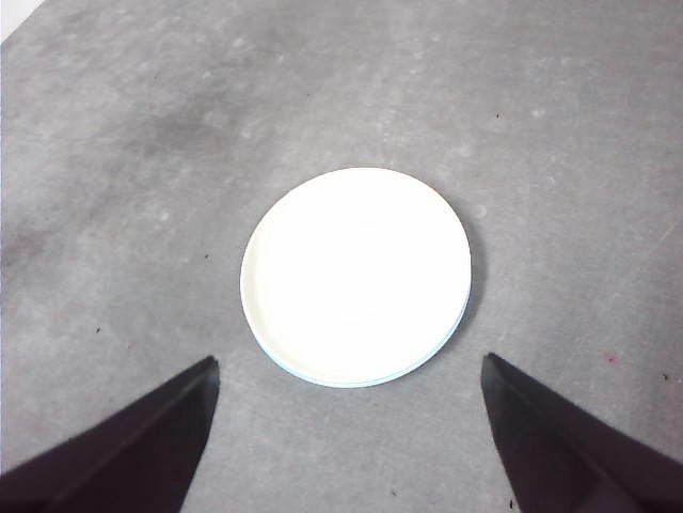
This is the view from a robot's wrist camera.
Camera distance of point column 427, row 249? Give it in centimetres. 44.1 centimetres
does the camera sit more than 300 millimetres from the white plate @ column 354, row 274 yes
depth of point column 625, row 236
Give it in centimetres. 42.2 centimetres
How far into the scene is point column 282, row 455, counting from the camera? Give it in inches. 14.9 inches
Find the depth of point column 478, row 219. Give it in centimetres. 45.8 centimetres
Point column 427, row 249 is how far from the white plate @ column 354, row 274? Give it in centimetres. 7.1 centimetres
